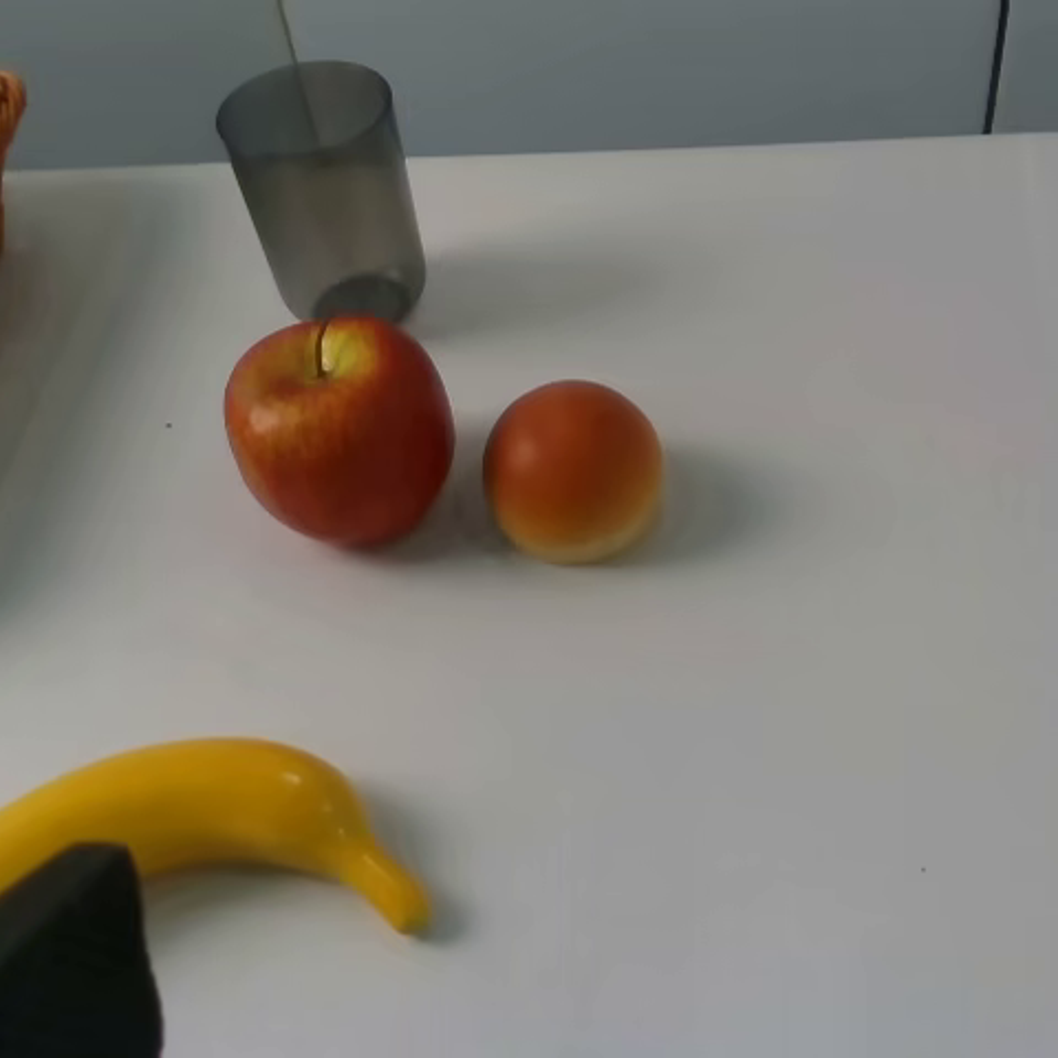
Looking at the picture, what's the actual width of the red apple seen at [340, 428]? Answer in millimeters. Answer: 76 millimeters
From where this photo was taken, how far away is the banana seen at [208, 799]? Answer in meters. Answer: 0.393 meters
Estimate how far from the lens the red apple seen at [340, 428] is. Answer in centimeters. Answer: 45.2 centimeters
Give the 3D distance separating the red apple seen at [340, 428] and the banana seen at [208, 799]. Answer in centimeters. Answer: 13.0 centimeters
